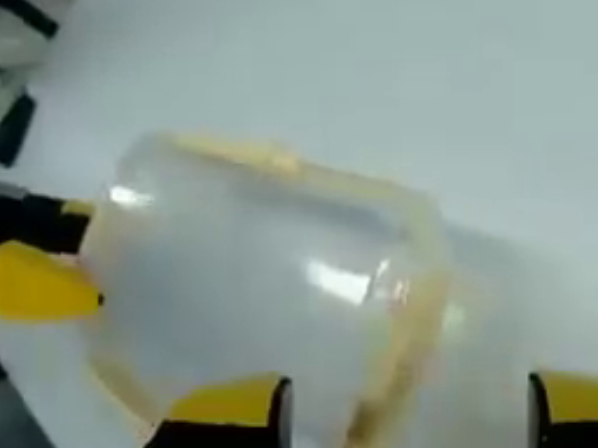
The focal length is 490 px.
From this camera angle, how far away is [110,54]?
1.572 feet

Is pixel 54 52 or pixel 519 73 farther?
pixel 54 52

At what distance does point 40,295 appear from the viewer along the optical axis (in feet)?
0.569

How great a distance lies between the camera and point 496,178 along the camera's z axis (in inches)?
7.65

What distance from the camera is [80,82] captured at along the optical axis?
509 mm

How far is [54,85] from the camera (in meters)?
0.570

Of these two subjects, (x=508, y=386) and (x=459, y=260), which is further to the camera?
(x=459, y=260)

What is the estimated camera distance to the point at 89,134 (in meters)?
0.442

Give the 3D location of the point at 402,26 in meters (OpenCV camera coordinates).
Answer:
(0.055, -0.107, 0.249)

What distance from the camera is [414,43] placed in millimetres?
240

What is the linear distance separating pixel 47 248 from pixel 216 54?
0.187 m

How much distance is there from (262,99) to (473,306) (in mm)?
182

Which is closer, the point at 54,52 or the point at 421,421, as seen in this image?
the point at 421,421

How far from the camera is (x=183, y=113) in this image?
0.349 meters

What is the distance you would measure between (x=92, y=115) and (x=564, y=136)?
1.399ft

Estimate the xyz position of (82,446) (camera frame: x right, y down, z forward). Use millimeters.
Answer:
(-170, 172, 324)

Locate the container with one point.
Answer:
(246, 283)

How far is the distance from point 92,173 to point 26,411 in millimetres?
244
